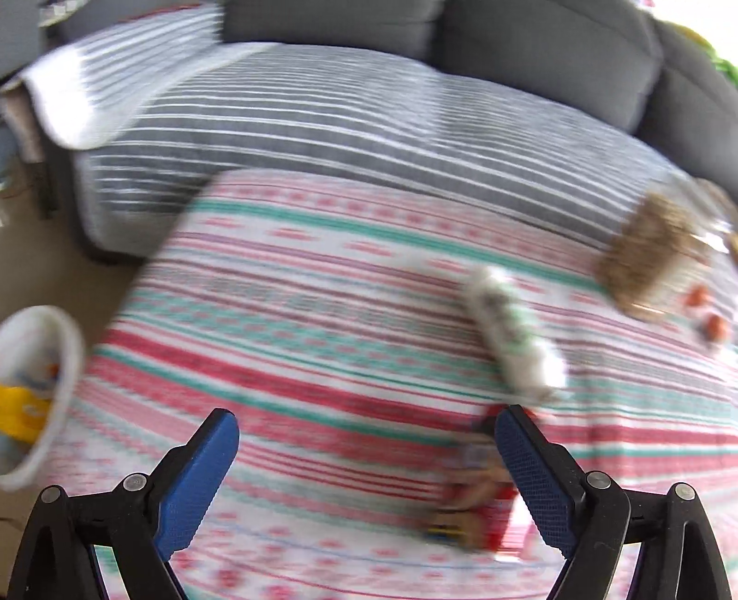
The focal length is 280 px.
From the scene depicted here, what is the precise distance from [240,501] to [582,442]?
23.2 cm

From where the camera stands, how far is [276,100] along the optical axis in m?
0.352

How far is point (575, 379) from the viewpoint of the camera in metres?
0.225

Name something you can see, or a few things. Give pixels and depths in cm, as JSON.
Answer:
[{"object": "can", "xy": [471, 499], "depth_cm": 13.6}, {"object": "patterned tablecloth", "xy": [323, 323], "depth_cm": 23.2}, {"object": "white-green packet", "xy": [512, 337], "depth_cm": 20.5}]

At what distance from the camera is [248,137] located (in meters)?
0.342

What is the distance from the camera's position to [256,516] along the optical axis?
5.91 inches

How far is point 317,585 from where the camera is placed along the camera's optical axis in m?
0.130

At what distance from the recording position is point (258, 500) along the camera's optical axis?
0.156 meters

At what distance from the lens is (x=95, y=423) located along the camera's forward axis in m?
0.158

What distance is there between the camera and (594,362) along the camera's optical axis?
23.4cm

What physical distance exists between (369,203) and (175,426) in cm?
25.5

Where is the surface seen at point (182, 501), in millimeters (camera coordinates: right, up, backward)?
(-49, -50, -66)

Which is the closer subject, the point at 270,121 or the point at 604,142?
the point at 270,121

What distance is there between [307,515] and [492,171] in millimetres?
367

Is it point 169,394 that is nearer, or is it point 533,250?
point 169,394

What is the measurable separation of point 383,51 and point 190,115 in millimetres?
520

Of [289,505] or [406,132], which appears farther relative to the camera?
[406,132]

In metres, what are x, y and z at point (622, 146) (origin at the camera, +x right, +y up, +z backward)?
(0.585, 0.377, -0.533)
